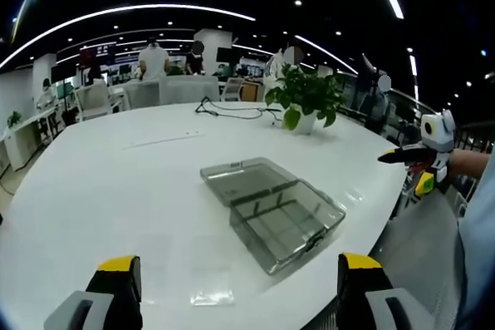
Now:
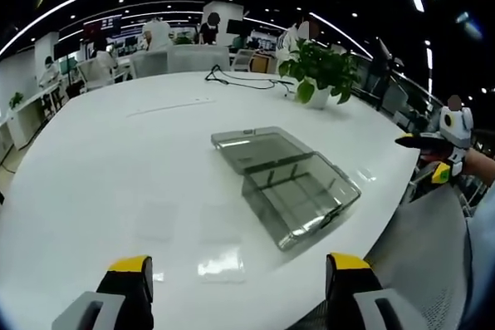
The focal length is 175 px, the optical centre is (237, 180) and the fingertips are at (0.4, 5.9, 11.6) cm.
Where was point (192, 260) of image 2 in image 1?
[183, 289]
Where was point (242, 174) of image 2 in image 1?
[228, 206]
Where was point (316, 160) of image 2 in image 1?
[301, 187]
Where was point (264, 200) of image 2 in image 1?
[249, 230]
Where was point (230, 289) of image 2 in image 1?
[220, 313]
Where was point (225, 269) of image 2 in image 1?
[215, 295]
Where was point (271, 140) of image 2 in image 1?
[257, 171]
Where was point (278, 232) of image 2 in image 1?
[264, 258]
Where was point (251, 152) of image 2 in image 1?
[238, 184]
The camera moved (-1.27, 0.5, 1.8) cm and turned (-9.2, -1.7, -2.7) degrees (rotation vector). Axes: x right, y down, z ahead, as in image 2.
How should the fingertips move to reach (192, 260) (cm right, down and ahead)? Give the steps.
In image 1: (183, 289)
Lens distortion: too large to triangulate
Depth by eye ~ 17.9 cm
Right of the camera ~ -5.1 cm
Down from the camera ~ 9.1 cm
Offset = (right, down, depth) - fingertips = (-5.1, 9.1, 17.9) - (0.4, 5.9, 11.6) = (-5.5, 3.2, 6.3) cm
Between the fingers? no
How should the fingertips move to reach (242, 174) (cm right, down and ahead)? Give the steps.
In image 1: (228, 206)
Lens distortion: small
With the camera's turn undone = (228, 206) rotated by (9.2, 1.7, 2.7) degrees = (233, 177)
Parallax in x = 233 - 242 = -9 px, too small to triangulate
Depth by eye ~ 24.0 cm
Right of the camera = (x - centre x) * depth / focal length = (242 - 237) * 24.0 / 175 = 0.7 cm
Down from the camera = (y - centre y) * depth / focal length = (174 - 180) * 24.0 / 175 = -0.8 cm
Offset = (right, down, depth) - fingertips = (0.7, -0.8, 24.0) - (0.4, 5.9, 11.6) = (0.3, -6.7, 12.4) cm
Between the fingers? no
